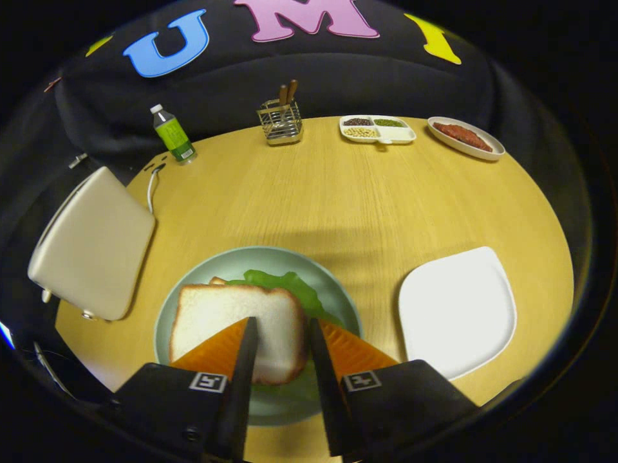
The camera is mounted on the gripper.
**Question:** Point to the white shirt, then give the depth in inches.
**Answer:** There isn't a white shirt in this view.

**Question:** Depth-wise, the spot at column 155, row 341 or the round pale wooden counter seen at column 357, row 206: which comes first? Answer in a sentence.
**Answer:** Between the spot at column 155, row 341 and the round pale wooden counter seen at column 357, row 206, the one closer to the camera is the spot at column 155, row 341.

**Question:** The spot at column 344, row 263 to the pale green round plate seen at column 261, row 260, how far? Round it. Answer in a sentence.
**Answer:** Taking depth into account, the spot at column 344, row 263 and the pale green round plate seen at column 261, row 260 are 3 inches apart.

